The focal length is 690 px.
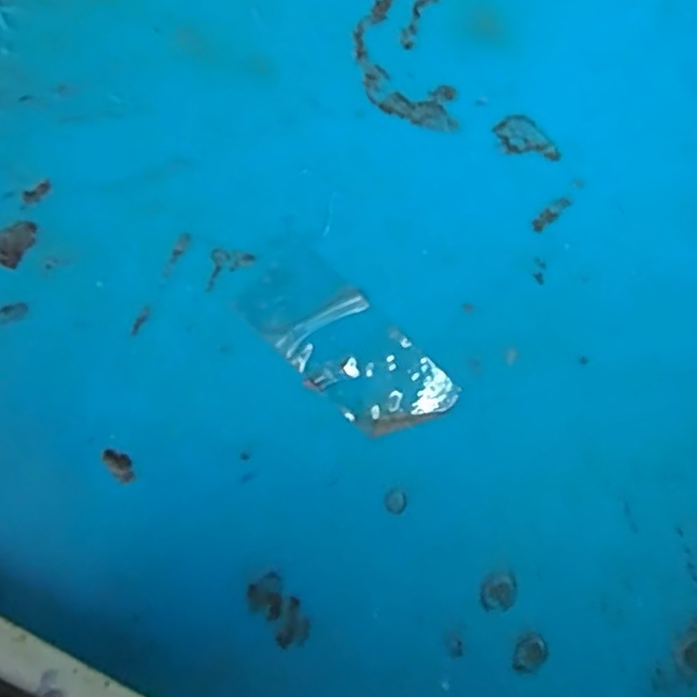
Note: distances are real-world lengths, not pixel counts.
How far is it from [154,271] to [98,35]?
35 mm

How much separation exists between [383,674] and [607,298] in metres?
0.05

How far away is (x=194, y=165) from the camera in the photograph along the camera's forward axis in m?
0.09

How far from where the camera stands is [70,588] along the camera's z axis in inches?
3.05

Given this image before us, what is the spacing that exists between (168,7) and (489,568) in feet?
0.28

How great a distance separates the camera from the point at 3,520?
3.10 inches

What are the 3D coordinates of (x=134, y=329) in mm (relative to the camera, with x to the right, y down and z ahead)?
(-26, -2, 85)

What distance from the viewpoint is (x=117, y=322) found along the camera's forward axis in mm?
85

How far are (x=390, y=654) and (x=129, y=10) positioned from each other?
8.9 cm

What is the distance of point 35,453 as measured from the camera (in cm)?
8.1

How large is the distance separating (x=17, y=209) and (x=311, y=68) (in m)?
0.04

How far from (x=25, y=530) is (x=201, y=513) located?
20 mm

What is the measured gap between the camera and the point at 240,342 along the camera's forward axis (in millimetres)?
85

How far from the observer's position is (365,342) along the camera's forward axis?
0.09m

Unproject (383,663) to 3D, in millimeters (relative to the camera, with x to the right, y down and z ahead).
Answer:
(4, 35, 77)

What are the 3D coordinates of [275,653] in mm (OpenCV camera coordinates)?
(-8, 34, 77)

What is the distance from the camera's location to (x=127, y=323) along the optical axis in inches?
3.34

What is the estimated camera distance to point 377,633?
7.7cm
